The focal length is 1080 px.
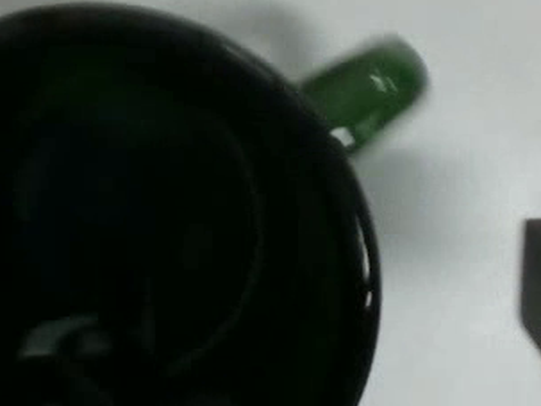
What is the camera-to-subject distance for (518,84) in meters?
0.264

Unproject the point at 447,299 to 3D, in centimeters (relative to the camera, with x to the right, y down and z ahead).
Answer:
(4.2, 2.3, 27.0)

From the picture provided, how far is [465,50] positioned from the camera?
10.29 inches

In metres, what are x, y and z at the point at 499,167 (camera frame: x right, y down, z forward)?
(0.054, -0.009, 0.266)

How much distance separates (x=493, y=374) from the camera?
27.3cm

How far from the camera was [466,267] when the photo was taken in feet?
0.882

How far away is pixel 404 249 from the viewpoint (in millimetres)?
267

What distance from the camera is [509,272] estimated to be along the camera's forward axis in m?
0.270

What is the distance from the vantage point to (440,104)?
26.3 cm

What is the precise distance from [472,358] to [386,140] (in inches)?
2.25

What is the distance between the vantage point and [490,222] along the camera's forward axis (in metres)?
0.268

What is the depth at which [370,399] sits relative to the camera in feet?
0.890

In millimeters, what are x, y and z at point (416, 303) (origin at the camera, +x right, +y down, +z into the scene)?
(35, 24, 269)
